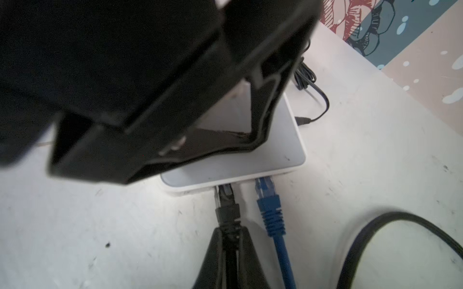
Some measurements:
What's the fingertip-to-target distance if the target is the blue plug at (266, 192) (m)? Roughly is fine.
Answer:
Roughly 0.03 metres.
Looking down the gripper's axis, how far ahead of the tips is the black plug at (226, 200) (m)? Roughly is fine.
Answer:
Roughly 0.01 metres.
